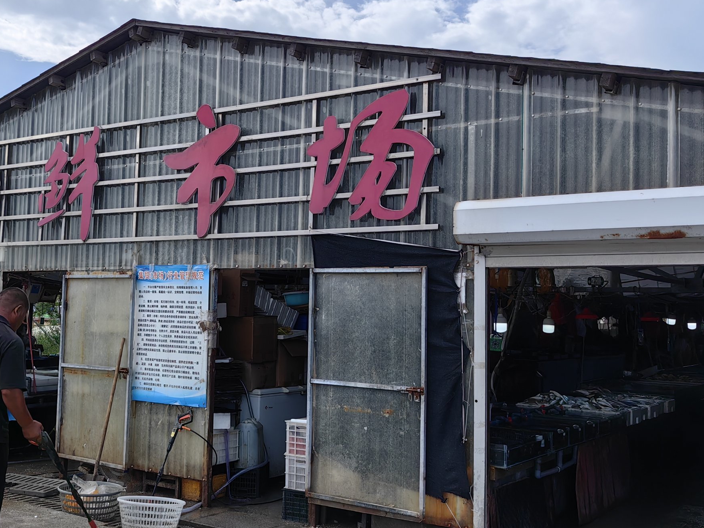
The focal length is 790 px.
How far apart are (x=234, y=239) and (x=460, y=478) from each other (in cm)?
338

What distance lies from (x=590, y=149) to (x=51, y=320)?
67.0ft

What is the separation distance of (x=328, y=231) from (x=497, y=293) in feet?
5.62

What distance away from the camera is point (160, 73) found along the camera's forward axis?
9.33 m

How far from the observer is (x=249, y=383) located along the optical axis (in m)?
9.43

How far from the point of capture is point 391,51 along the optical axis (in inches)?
296

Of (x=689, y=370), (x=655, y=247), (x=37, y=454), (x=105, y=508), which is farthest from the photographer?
(x=689, y=370)

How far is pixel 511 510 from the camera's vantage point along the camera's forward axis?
755cm

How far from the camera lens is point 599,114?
660 cm

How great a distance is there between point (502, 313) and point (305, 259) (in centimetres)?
199

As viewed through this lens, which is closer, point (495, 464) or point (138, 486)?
point (495, 464)

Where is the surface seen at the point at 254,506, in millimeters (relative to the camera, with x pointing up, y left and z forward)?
(-2665, 1076, 8609)

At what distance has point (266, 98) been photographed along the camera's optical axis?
330 inches

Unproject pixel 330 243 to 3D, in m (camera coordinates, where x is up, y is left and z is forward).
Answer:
(0.20, 0.22, 7.75)

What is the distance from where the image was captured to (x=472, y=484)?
271 inches

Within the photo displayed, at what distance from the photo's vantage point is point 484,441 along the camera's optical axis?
22.5ft

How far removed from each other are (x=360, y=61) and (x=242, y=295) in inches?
122

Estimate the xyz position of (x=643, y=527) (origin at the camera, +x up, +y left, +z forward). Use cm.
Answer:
(-282, -310, 884)

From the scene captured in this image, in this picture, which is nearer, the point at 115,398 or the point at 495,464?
the point at 495,464

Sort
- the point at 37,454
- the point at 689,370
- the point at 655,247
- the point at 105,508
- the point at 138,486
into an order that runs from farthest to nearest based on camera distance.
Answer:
the point at 689,370, the point at 37,454, the point at 138,486, the point at 105,508, the point at 655,247

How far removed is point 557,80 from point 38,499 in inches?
272

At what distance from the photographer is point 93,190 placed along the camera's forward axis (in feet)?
31.3

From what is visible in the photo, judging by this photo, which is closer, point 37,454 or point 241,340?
point 241,340
